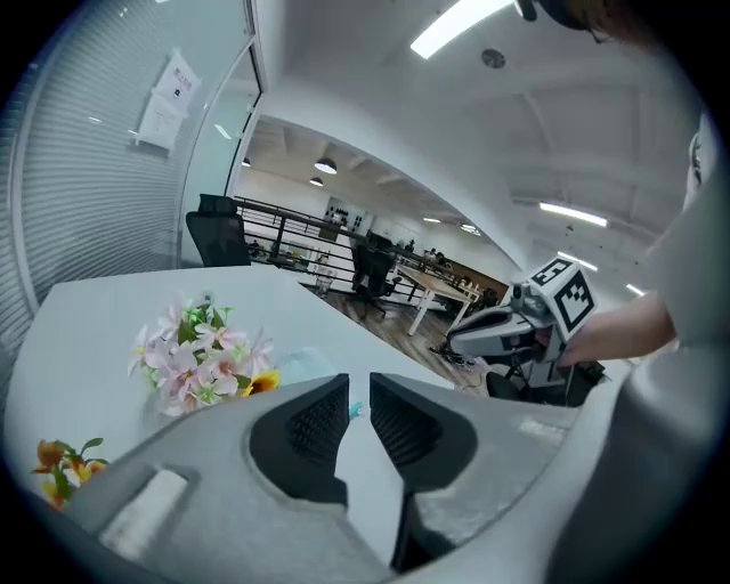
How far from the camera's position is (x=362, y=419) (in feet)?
1.026

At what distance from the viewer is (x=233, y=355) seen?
0.194m

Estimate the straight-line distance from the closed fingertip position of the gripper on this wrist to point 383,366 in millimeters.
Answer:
425

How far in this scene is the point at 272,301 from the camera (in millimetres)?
594

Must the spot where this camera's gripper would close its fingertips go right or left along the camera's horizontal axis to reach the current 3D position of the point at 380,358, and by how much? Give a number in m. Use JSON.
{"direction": "right", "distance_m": 0.051}

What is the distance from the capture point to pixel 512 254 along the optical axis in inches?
164.73

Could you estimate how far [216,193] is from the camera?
130.6 cm

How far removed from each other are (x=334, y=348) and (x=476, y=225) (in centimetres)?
404.3

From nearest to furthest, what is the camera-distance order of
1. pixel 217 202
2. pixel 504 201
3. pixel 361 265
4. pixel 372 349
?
1. pixel 372 349
2. pixel 217 202
3. pixel 361 265
4. pixel 504 201

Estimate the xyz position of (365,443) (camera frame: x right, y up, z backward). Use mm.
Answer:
(7, -293, -265)

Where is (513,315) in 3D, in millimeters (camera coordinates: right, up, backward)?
(206, -34, -188)

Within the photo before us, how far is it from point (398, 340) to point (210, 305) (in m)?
2.184

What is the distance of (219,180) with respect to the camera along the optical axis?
1275 millimetres

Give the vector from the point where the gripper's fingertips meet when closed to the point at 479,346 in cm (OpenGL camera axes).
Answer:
(13.8, -1.6, -7.4)

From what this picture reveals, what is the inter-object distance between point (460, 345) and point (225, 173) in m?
2.333

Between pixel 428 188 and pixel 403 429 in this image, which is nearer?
pixel 403 429

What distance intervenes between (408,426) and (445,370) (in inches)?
91.42

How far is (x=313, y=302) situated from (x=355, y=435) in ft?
1.696

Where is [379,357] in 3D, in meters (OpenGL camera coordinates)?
(0.055, -0.215, -0.524)

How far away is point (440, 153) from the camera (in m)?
2.298

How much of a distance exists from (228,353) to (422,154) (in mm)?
3236

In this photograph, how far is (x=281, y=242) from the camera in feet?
7.140

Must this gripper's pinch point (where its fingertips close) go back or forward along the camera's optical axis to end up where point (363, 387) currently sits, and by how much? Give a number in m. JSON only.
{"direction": "forward", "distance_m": 0.288}

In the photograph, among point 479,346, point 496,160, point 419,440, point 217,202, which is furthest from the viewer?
point 496,160

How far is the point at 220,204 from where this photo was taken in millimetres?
1034

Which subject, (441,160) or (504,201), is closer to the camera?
(441,160)

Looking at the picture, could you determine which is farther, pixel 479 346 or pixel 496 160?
pixel 496 160
